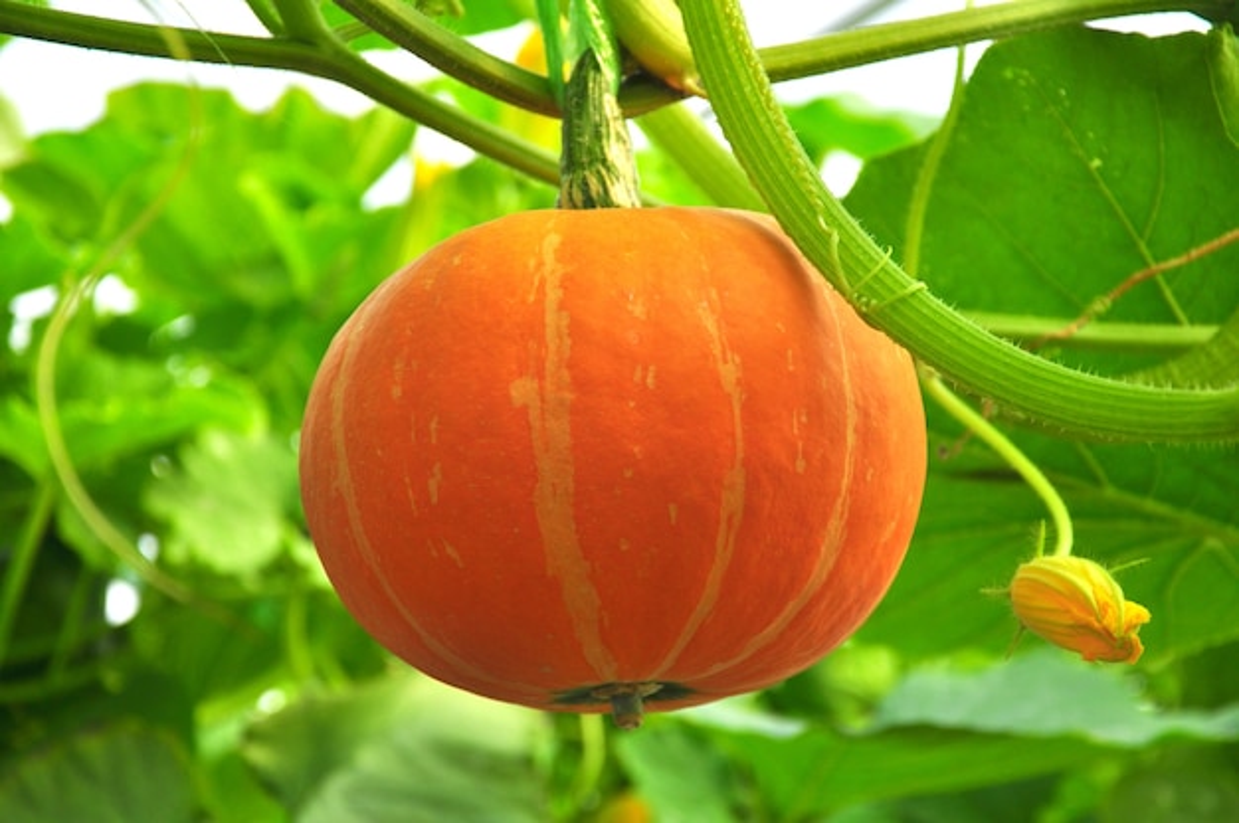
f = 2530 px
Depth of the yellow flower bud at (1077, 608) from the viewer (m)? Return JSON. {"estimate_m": 0.743}
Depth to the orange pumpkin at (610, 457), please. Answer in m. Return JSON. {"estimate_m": 0.705}
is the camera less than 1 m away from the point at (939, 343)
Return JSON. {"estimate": true}
